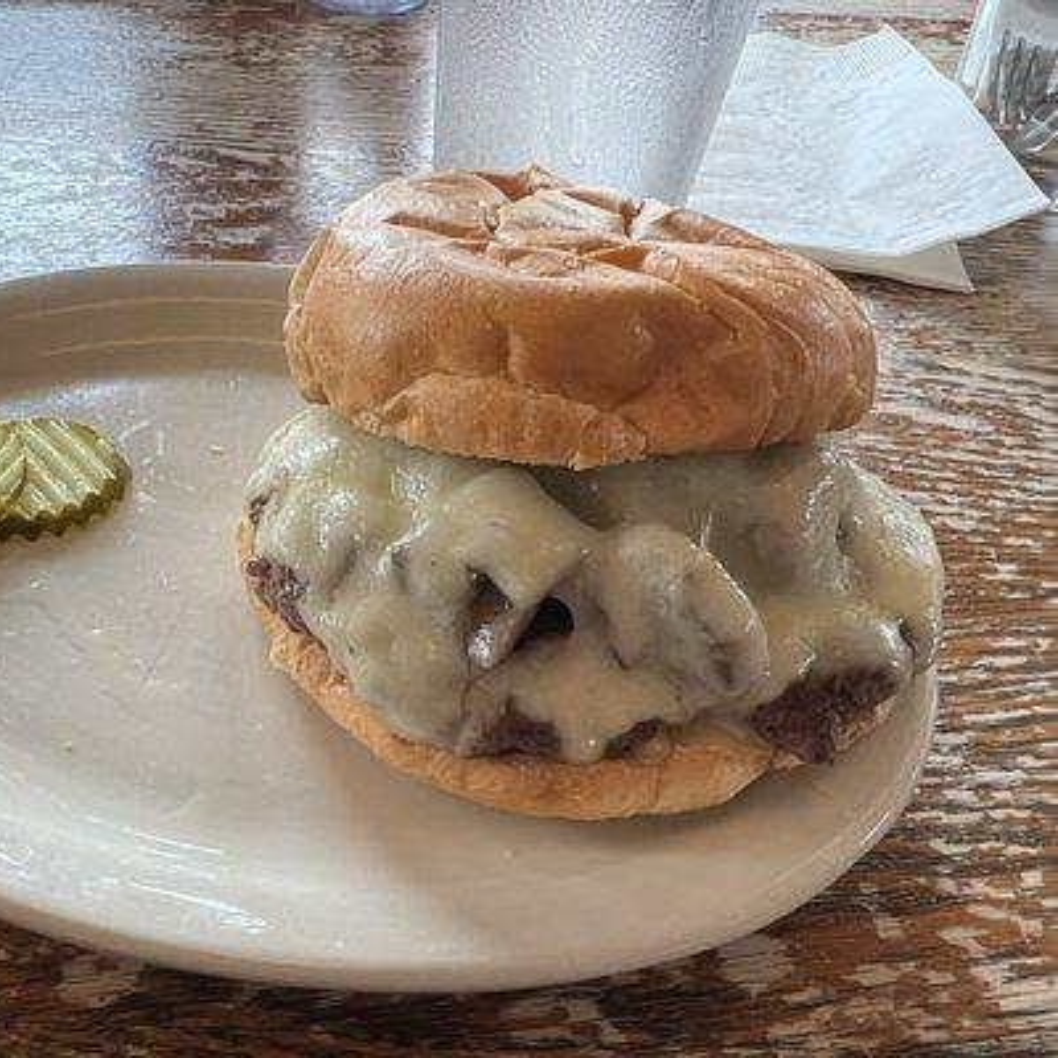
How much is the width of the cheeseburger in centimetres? 11.4 cm
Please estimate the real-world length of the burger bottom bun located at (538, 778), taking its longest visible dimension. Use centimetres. 10.4 cm
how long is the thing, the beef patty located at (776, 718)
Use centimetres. 10.8 cm
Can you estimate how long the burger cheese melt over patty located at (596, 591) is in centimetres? 12.2 cm
